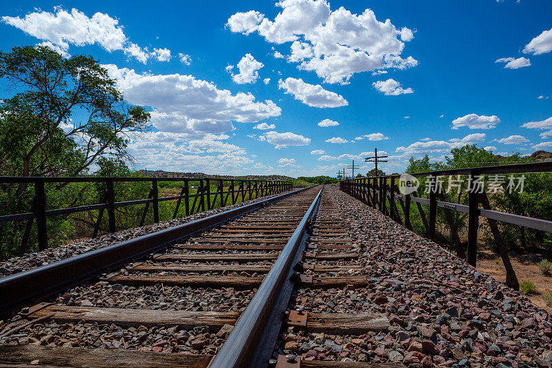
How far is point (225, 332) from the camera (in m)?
1.829
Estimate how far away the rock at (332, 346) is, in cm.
174.8
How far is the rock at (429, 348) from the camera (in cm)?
171.8
